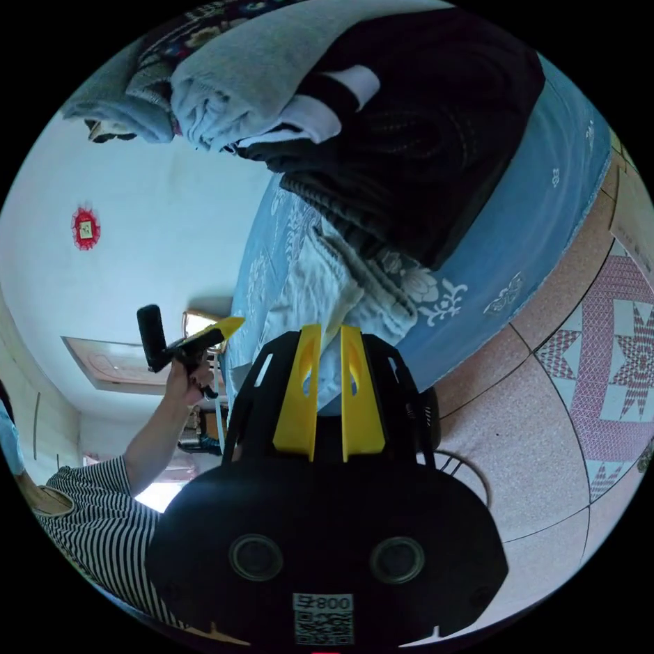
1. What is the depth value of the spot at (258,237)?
930 millimetres
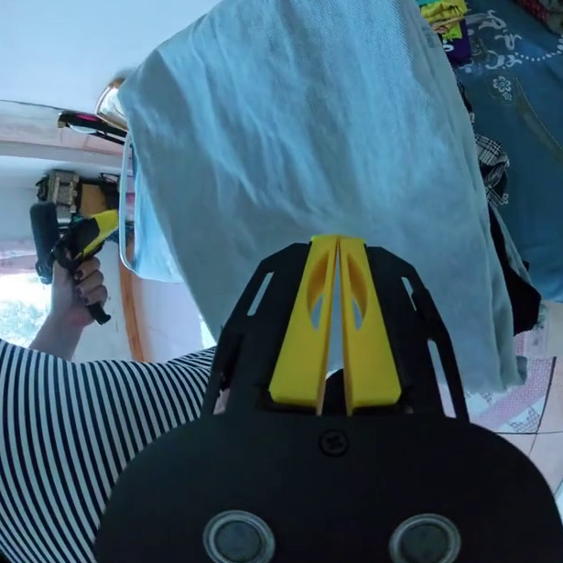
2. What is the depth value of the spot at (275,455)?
48 millimetres
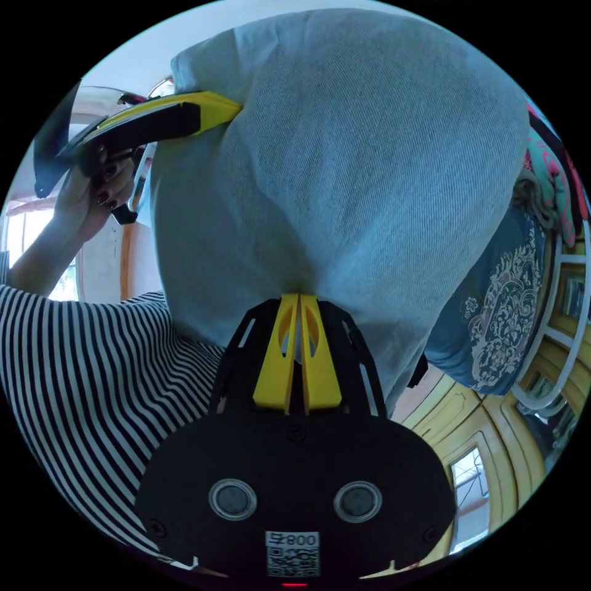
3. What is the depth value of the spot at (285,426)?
46 millimetres
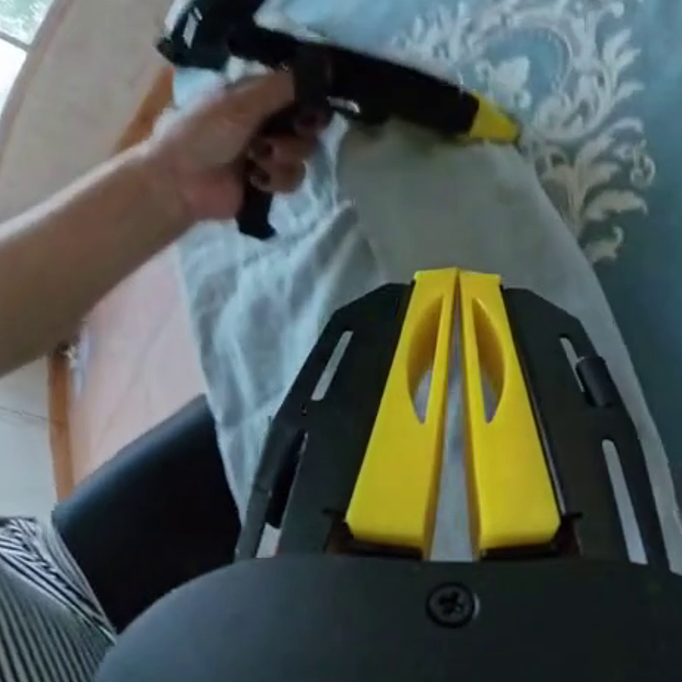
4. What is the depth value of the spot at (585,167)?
230 millimetres
